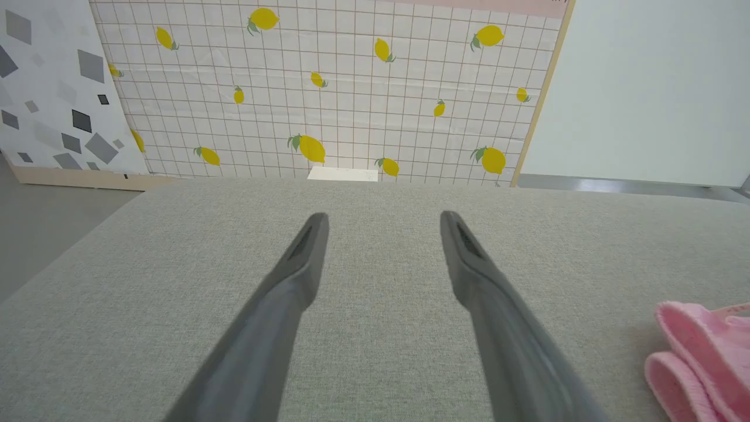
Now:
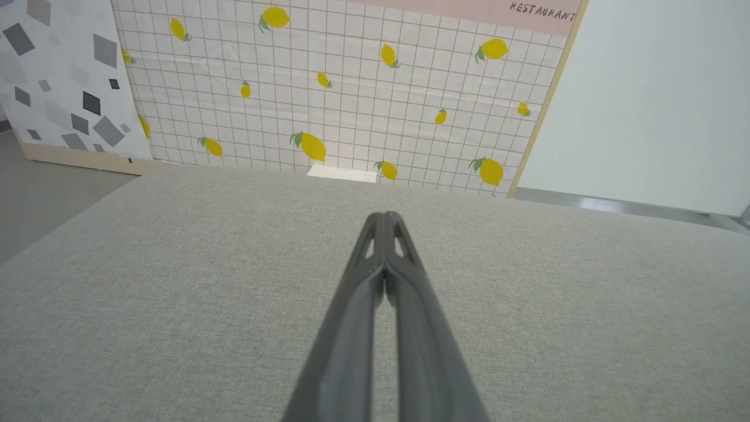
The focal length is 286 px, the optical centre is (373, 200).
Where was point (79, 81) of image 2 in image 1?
[67, 99]
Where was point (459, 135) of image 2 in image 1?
[458, 126]
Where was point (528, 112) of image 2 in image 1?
[527, 98]
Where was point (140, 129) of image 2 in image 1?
[133, 143]
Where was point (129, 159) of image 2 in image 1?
[124, 175]
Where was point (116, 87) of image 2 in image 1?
[105, 102]
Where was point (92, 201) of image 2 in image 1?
[91, 221]
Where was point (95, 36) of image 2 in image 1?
[79, 52]
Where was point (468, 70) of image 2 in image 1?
[464, 59]
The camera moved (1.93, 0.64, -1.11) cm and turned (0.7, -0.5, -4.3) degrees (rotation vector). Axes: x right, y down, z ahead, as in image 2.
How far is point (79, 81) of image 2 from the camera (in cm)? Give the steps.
Same point in image 1: (67, 99)
Lens distortion: too large to triangulate
Depth ≈ 85.1 cm
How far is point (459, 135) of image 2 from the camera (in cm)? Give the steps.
Same point in image 1: (458, 126)
Lens distortion: small
Corrected for the turn = (458, 126) rotated by (-0.7, 0.5, 4.3) degrees = (466, 136)
Disparity in x = 466 - 459 = 7 px, too small to triangulate
Depth ≈ 87.5 cm
